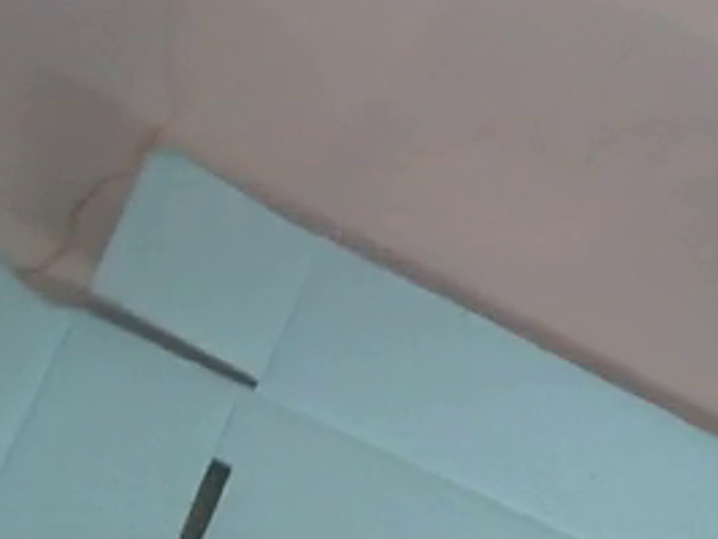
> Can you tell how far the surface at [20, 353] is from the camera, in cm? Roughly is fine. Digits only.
23
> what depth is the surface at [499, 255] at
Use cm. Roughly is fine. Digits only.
29
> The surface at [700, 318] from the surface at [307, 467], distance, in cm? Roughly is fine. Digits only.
13
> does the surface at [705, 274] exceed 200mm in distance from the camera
yes
